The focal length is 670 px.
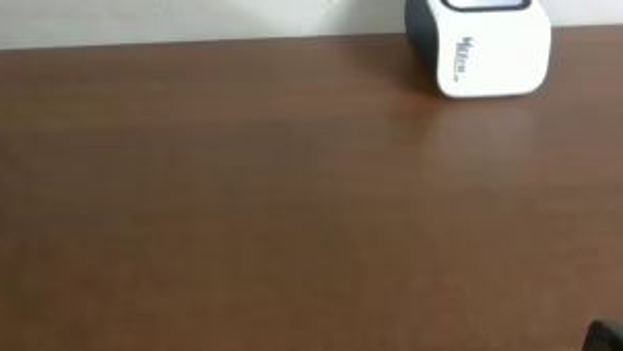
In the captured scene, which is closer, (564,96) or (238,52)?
(564,96)

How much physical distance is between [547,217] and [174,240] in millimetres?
221

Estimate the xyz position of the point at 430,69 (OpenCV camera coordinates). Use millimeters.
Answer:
(96, -88, 554)

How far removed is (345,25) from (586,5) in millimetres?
241

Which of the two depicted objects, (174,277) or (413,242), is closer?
(174,277)

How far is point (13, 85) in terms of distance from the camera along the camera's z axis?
527 mm

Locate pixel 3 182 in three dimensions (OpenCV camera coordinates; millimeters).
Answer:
(-199, 5, 418)

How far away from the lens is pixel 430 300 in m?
0.352

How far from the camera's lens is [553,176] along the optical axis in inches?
17.72

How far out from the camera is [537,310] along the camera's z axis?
1.150 ft

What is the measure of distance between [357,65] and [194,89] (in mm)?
145

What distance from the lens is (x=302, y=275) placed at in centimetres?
36.2

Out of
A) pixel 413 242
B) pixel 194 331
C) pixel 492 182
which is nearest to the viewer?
pixel 194 331

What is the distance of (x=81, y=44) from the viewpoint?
606 millimetres

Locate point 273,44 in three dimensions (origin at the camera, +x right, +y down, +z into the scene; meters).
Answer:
(-0.036, -0.121, 0.610)

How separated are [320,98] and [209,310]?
0.237m

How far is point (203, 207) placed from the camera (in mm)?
406

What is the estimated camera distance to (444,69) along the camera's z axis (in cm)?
52.0

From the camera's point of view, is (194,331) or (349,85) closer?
(194,331)

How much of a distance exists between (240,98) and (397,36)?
19.1 centimetres

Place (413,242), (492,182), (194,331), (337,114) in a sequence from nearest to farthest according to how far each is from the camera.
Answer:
(194,331)
(413,242)
(492,182)
(337,114)

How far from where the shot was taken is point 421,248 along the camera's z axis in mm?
385

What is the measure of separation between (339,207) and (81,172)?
170mm
